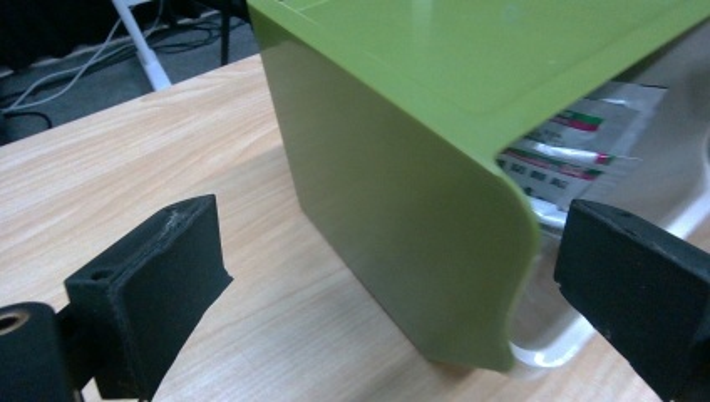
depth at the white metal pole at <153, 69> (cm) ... 152.8
